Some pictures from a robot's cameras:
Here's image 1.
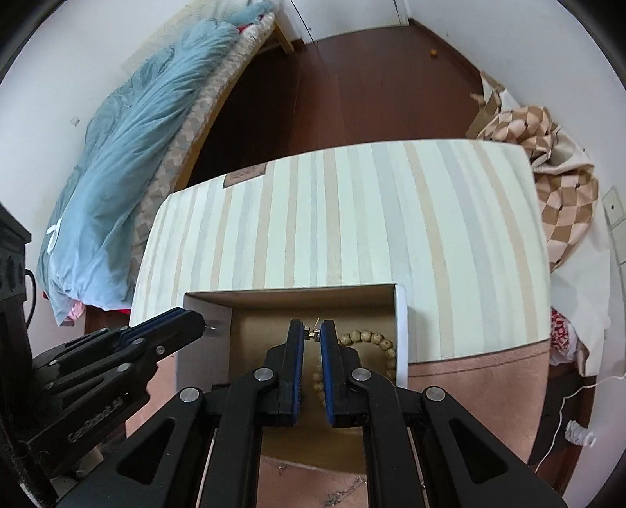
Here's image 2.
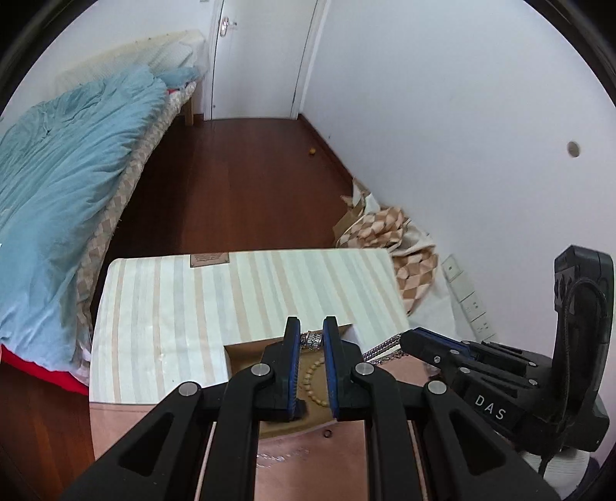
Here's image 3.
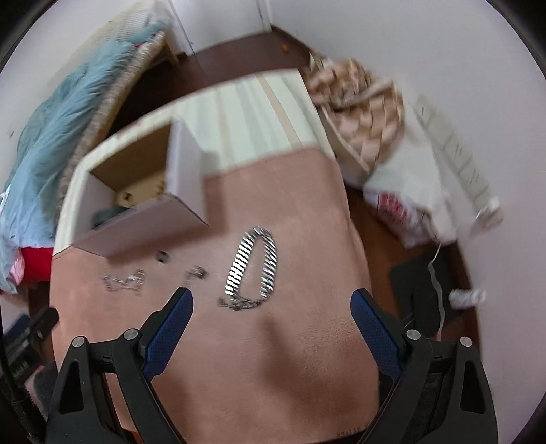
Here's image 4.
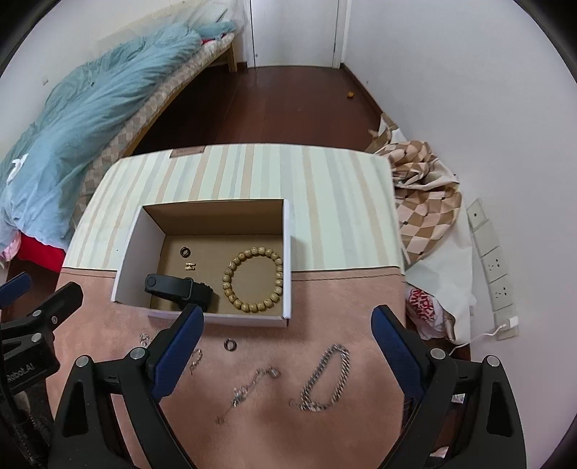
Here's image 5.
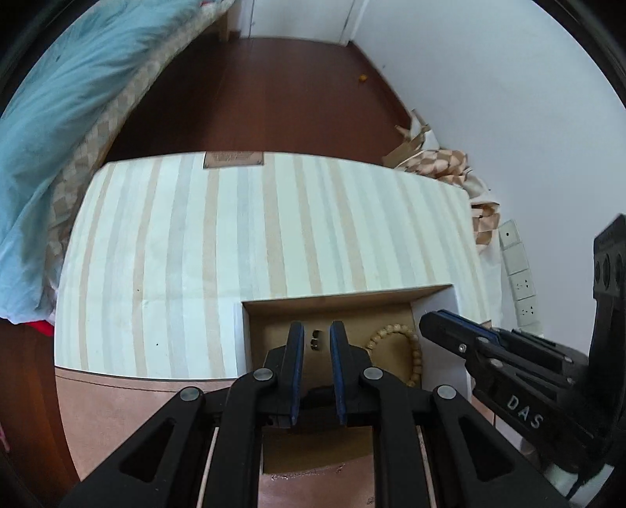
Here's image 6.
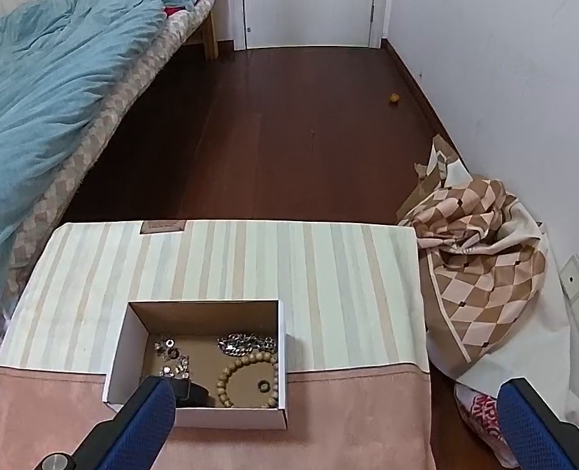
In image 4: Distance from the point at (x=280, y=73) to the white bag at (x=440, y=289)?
around 206.7 cm

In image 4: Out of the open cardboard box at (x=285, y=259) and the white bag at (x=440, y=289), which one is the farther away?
the white bag

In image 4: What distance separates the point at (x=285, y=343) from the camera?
around 22.5 cm

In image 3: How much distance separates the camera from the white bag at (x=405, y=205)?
around 45.2 cm

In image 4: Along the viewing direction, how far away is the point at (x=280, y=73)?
around 158.9 cm

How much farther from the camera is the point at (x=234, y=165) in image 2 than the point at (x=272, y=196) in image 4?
106.9 cm

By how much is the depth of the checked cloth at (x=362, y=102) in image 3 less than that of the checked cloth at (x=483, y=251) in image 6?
24.4 cm

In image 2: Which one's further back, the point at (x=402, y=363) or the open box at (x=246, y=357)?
the point at (x=402, y=363)

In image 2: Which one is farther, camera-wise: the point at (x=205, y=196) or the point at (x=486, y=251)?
the point at (x=205, y=196)

